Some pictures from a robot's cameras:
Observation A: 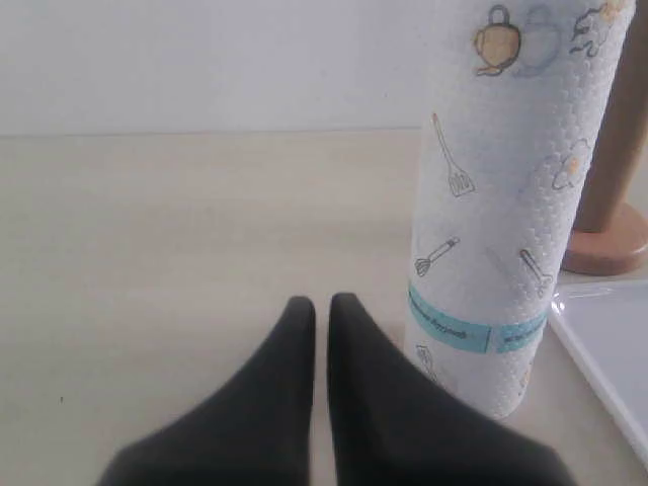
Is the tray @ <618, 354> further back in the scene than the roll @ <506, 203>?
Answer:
yes
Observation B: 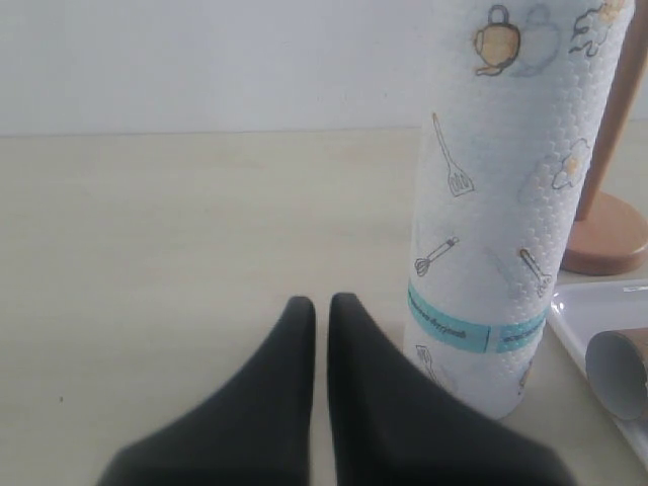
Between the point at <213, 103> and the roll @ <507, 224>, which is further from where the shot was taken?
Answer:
point at <213, 103>
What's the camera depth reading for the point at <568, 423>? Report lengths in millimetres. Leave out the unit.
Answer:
302
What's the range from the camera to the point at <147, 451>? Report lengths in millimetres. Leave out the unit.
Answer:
55
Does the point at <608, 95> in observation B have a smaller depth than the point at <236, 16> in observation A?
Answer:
yes
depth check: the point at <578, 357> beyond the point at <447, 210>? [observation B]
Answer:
yes
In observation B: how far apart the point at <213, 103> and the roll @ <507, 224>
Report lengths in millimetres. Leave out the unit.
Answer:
492
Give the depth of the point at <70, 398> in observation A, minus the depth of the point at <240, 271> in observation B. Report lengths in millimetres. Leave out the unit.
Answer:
-106
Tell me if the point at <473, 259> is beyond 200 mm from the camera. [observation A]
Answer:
yes
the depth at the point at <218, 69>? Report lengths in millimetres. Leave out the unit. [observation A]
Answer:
615
